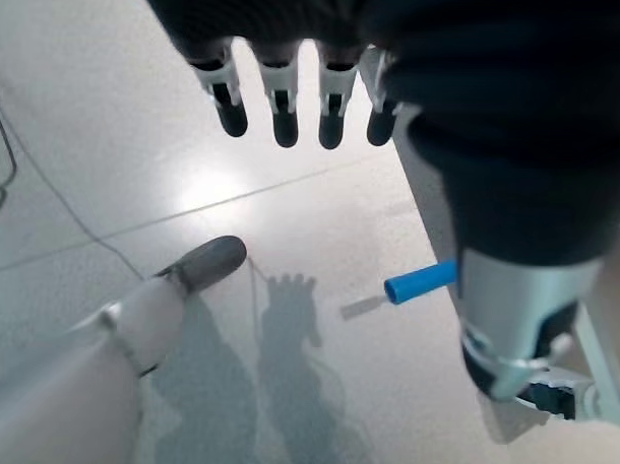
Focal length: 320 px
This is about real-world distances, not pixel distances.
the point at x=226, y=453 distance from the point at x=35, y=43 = 83 centimetres
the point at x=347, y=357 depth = 62 centimetres
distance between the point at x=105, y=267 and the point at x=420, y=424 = 67 centimetres
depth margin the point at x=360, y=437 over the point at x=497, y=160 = 52 centimetres
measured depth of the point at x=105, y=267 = 56 centimetres
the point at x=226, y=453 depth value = 54 centimetres
